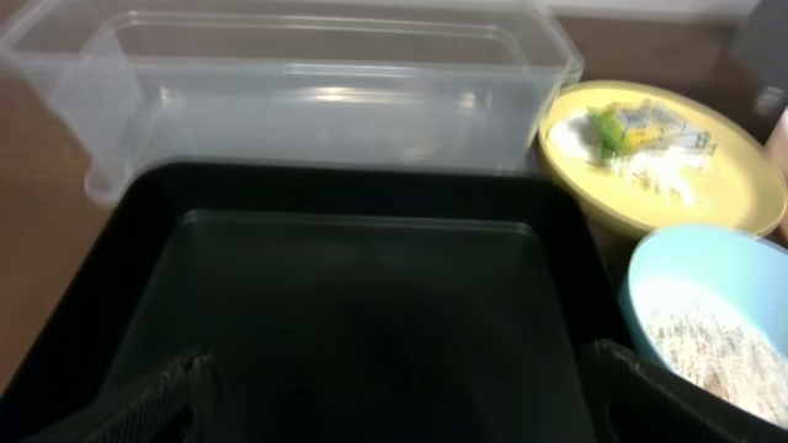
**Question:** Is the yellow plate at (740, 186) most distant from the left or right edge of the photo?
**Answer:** left

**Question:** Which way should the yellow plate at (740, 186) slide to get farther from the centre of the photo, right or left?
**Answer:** right

